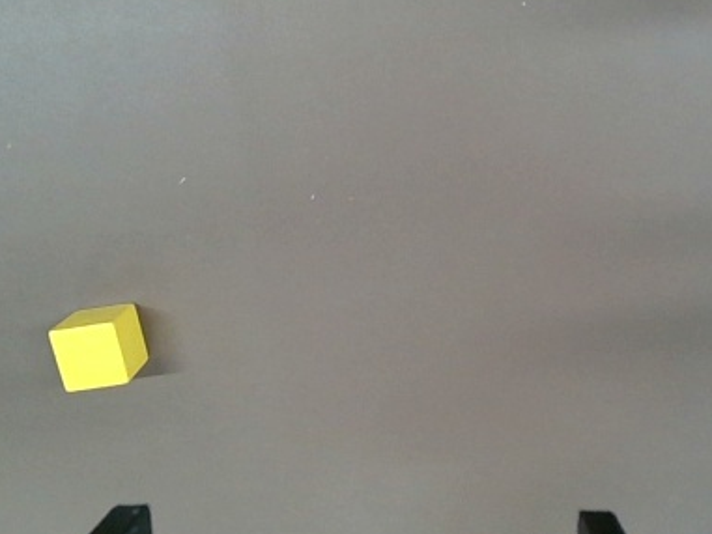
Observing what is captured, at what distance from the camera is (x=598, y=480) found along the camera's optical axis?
60.6 cm

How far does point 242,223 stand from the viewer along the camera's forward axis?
0.569m

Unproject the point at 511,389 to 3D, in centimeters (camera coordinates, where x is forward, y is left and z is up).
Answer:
(59.0, -12.8, -10.1)

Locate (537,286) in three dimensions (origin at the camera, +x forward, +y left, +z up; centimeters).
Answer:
(56.6, -14.4, -1.6)

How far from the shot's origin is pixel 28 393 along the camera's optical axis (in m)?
0.617

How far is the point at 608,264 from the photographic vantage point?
558mm

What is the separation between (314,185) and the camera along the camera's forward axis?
1.828 feet

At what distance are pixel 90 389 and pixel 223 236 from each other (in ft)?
0.572

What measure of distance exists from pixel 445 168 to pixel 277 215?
134 mm

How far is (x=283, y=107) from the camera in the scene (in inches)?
21.41

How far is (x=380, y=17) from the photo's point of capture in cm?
52.3

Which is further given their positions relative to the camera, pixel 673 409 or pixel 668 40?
pixel 673 409

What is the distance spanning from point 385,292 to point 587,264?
0.529 ft

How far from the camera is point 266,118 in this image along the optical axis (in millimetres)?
547

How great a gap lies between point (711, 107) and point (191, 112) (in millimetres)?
390

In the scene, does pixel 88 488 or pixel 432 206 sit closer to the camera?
pixel 432 206

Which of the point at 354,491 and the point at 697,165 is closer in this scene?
the point at 697,165

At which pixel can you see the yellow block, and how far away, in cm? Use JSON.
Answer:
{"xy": [101, 348], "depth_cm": 54.4}
